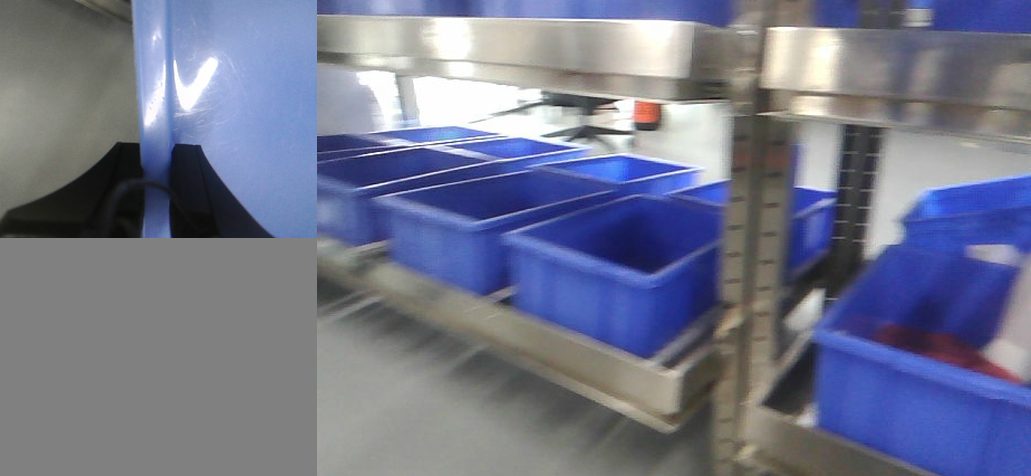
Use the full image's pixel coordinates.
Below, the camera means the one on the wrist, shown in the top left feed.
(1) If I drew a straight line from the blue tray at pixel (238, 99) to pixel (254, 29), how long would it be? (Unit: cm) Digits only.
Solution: 4.3
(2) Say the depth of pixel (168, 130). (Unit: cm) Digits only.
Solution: 10.1
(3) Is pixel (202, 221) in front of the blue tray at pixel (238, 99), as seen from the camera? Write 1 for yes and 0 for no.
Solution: 1
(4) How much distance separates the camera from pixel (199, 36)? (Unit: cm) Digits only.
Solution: 14.7
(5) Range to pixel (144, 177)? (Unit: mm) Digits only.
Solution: 91
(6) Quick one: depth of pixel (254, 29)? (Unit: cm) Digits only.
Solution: 14.7
